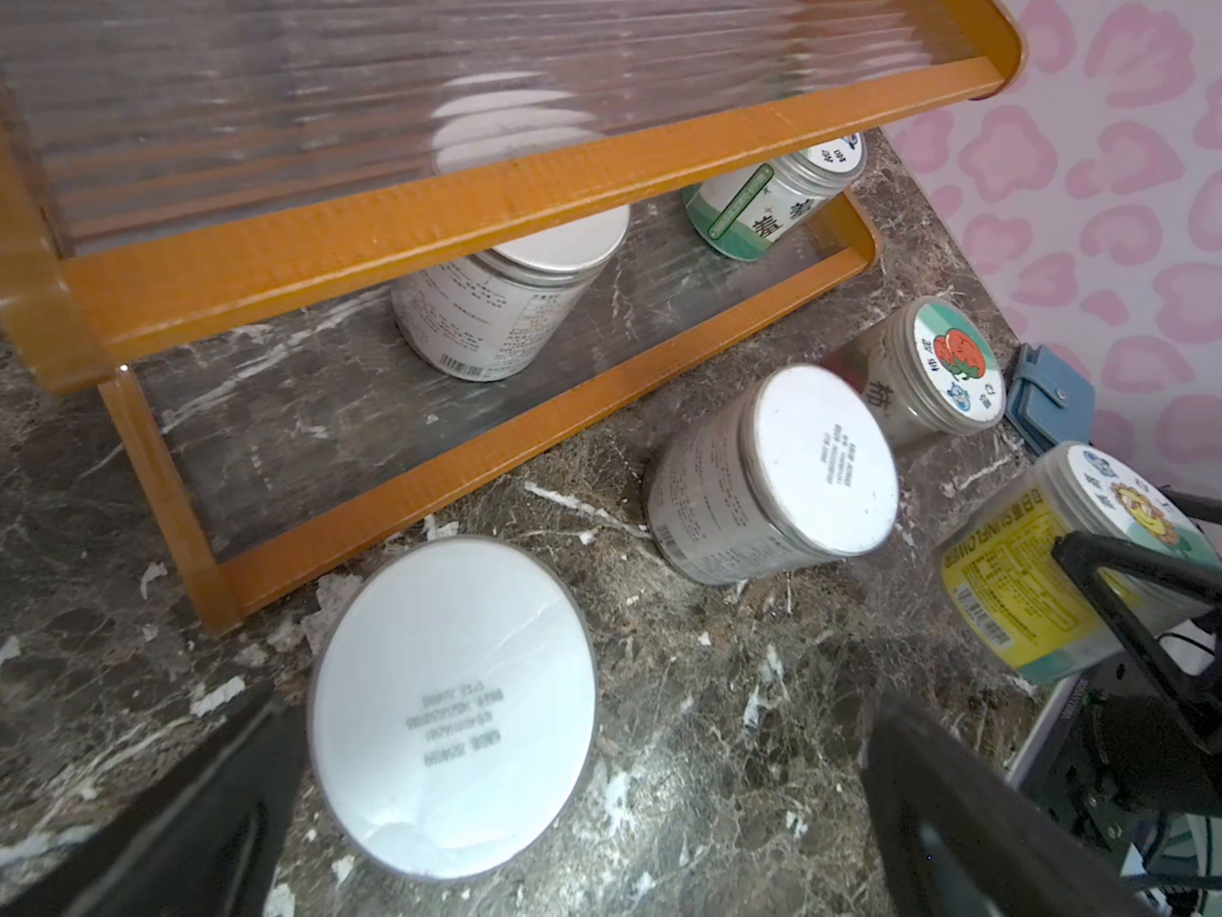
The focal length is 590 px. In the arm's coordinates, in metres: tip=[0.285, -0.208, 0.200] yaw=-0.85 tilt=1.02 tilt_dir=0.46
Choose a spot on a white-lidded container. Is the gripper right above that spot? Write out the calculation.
White-lidded container: at (455, 688)
Going straight down, the gripper lands at: (457, 724)
Error right in the picture ≈ -0.002 m
Error up in the picture ≈ 0.008 m
Picture right, in the arm's axes = (cos(yaw), sin(yaw)) = (cos(-0.85), sin(-0.85)) = (0.660, -0.751)
Picture up, in the arm's axes = (-sin(yaw), cos(yaw)) = (0.751, 0.660)
Move = error right × picture right + error up × picture up = -0.002 × (0.660, -0.751) + 0.008 × (0.751, 0.660) = (0.005, 0.007) m
New position = tip + move = (0.285, -0.208) + (0.005, 0.007) = (0.290, -0.201) m
Length of the move = √(0.005² + 0.007²) = 0.009 m
Lined up (within 0.02 m)? 0.009 < 0.02, so yes
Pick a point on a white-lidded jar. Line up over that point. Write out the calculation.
White-lidded jar: at (770, 494)
Going straight down, the gripper lands at: (457, 724)
Error right in the picture ≈ 0.126 m
Error up in the picture ≈ 0.081 m
Picture right, in the arm's axes = (cos(yaw), sin(yaw)) = (cos(-0.85), sin(-0.85)) = (0.660, -0.751)
Picture up, in the arm's axes = (-sin(yaw), cos(yaw)) = (0.751, 0.660)
Move = error right × picture right + error up × picture up = 0.126 × (0.660, -0.751) + 0.081 × (0.751, 0.660) = (0.144, -0.041) m
New position = tip + move = (0.285, -0.208) + (0.144, -0.041) = (0.429, -0.249) m
Length of the move = √(0.144² + (-0.041)²) = 0.150 m
Already lined up (within 0.02 m)? 0.150 ≥ 0.02, so no
